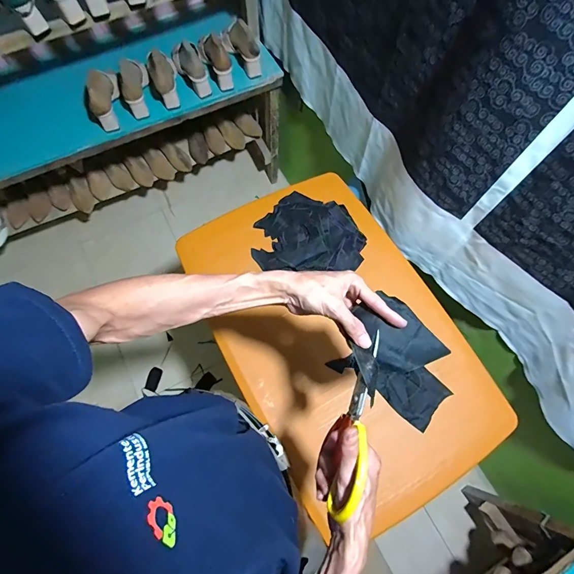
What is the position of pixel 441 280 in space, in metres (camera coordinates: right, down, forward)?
(0.411, -0.018, 0.909)

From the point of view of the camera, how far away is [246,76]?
3.747ft

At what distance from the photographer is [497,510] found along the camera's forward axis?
1111 mm

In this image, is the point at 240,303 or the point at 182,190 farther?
the point at 182,190

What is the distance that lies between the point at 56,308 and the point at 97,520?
185 mm

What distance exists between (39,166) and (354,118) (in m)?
0.957

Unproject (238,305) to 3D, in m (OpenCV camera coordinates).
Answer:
(-0.062, 0.023, 0.438)

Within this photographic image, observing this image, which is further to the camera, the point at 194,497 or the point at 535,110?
the point at 535,110

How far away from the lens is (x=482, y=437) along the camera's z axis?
27.69 inches

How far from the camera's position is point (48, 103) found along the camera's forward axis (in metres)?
1.179

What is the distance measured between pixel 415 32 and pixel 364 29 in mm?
203

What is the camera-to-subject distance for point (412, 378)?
0.743 metres

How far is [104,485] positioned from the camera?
194 mm

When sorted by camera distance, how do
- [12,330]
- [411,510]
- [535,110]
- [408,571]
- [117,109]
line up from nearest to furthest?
1. [12,330]
2. [535,110]
3. [411,510]
4. [117,109]
5. [408,571]

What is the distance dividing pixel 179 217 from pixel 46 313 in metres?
1.520

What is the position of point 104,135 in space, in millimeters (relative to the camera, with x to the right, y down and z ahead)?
(-580, -483, 1086)

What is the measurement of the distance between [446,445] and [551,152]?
56.7 cm

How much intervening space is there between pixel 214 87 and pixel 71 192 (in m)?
0.799

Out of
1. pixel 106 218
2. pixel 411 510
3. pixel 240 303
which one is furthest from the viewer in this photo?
pixel 106 218

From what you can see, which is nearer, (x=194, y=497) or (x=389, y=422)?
(x=194, y=497)

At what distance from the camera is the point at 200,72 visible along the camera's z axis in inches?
42.43

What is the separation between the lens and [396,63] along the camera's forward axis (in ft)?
2.277

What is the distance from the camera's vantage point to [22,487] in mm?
163
